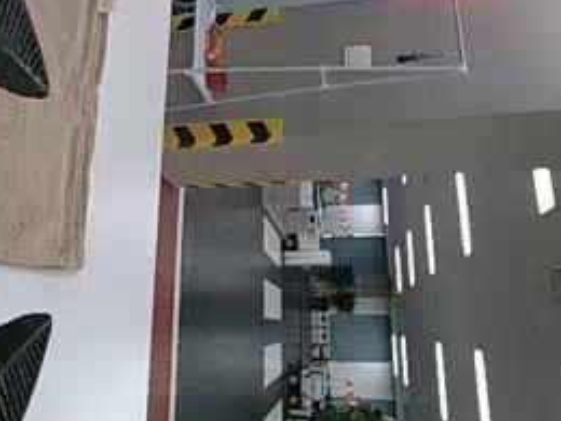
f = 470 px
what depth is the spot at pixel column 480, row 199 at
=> 576.9 centimeters.
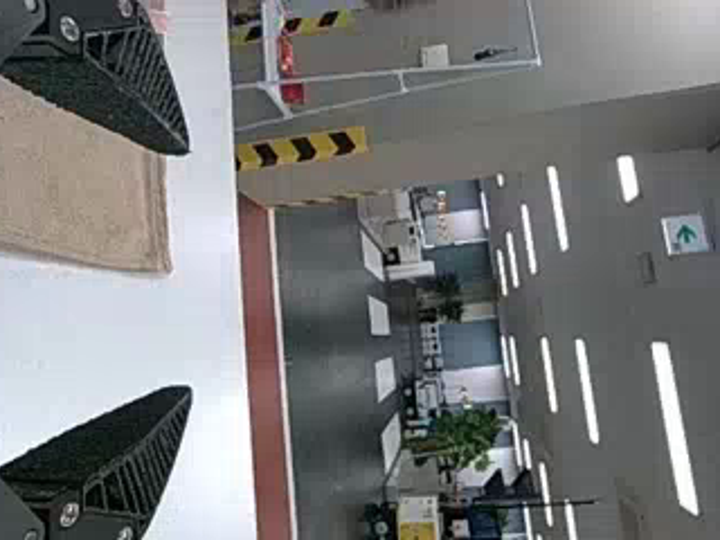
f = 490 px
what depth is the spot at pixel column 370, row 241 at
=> 761.0 centimeters.
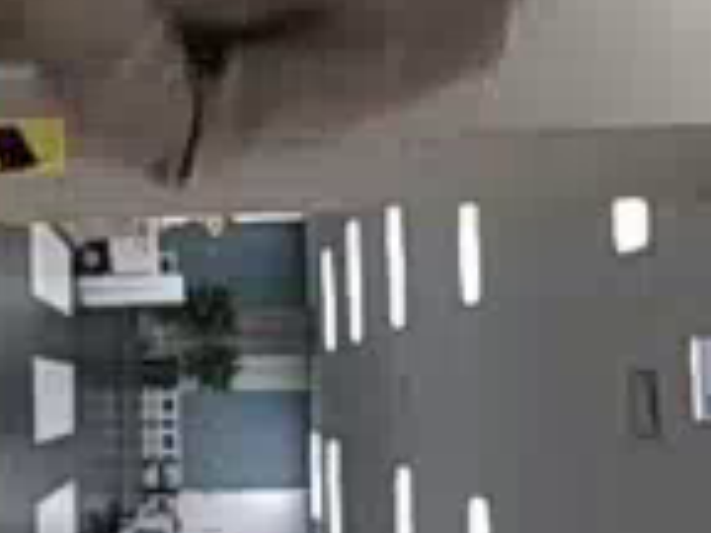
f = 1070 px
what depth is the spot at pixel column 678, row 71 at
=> 227.6 centimeters.
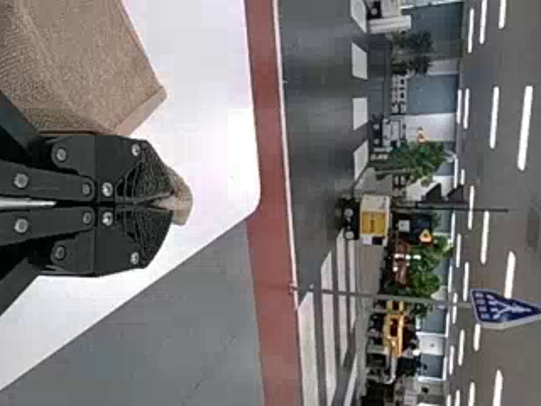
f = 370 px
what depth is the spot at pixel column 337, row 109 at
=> 519.4 centimeters.
